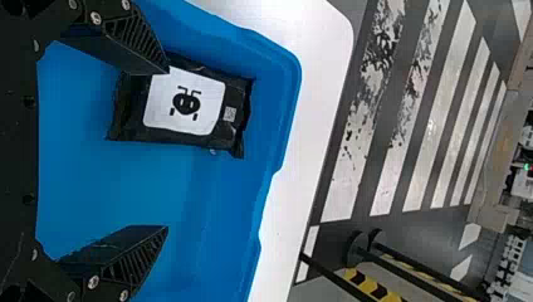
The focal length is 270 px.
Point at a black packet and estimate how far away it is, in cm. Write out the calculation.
Position in the image: (172, 116)
Edge pixels: (116, 93), (249, 112)
Size in the image = √((249 - 116)² + (112 - 93)²) = 134 px
Actual size ≈ 12.8 cm
Depth = focal length · actual size / size in the image = 270 · 12.8 / 134 = 25.8 cm
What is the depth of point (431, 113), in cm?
281.2
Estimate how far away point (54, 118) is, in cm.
21.2
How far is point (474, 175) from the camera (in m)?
4.82
